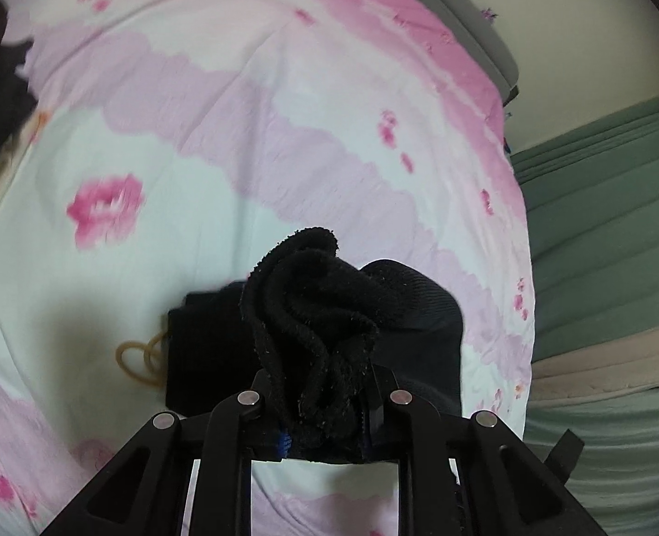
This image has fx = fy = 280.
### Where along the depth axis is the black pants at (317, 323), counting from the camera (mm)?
76 millimeters

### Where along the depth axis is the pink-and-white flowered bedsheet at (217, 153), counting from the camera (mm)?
240 millimeters

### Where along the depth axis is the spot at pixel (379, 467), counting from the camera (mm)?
297 millimeters

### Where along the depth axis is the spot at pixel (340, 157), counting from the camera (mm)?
321 millimeters

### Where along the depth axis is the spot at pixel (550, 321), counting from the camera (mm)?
1250 millimeters

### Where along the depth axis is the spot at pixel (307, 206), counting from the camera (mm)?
290 millimeters

